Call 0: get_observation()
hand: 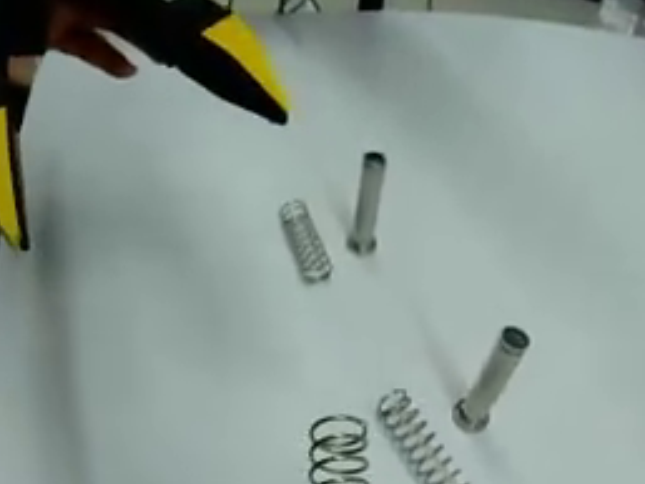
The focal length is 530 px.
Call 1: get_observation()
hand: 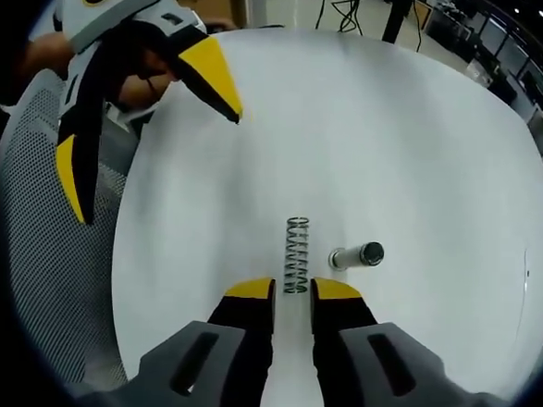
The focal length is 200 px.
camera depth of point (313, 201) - 147 millimetres
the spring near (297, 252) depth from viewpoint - 131 millimetres
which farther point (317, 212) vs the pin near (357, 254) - point (317, 212)
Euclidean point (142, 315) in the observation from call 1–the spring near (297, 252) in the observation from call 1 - 145 millimetres
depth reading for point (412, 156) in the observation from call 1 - 155 millimetres
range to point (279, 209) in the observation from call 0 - 317 millimetres
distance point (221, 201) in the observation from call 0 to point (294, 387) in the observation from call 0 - 138 millimetres
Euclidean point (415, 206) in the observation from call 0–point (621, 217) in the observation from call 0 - 162 millimetres
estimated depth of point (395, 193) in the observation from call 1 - 144 millimetres
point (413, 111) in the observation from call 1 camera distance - 177 millimetres
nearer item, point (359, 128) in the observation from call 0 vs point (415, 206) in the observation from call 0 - point (415, 206) in the observation from call 0
